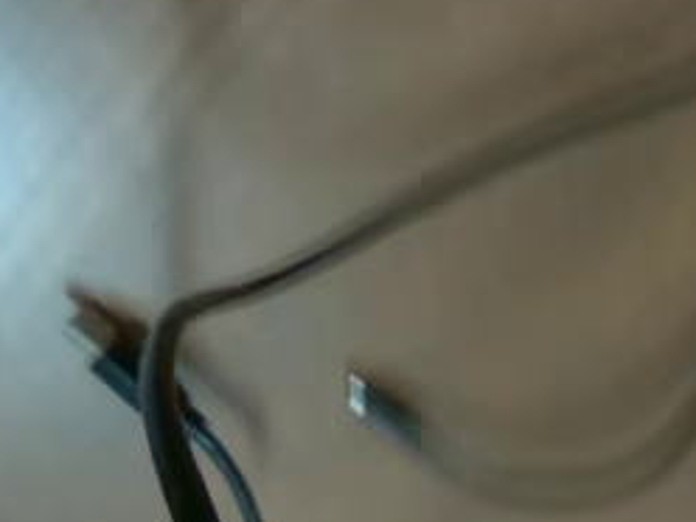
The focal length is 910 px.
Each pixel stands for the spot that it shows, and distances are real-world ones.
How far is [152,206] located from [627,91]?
0.452ft

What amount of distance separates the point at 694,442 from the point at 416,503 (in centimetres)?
11.2

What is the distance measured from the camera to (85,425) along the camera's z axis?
0.897ft

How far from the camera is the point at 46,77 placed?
22.1 centimetres

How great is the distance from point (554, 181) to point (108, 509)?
176 mm

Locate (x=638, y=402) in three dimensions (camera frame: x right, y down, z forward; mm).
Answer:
(104, 52, 340)

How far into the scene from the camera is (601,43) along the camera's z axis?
10.38 inches

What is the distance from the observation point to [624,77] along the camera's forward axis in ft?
0.890

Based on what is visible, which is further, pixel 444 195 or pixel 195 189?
pixel 444 195

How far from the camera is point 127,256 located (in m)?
0.250

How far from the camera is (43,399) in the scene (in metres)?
0.264

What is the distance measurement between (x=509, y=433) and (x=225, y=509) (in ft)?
0.341

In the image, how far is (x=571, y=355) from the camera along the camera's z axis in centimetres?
31.8

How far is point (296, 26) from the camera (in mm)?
234

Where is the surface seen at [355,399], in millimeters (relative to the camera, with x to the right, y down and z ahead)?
(2, 46, 300)

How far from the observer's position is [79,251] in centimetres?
24.5

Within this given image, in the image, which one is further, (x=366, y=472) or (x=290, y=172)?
(x=366, y=472)

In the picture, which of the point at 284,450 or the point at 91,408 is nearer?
the point at 91,408

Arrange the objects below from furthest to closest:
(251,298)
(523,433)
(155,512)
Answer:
(523,433)
(155,512)
(251,298)

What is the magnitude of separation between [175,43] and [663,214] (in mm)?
163

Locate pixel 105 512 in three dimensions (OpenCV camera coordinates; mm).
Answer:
(-81, 84, 292)

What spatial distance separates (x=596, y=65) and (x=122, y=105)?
13.0 cm

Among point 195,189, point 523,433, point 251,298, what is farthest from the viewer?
point 523,433
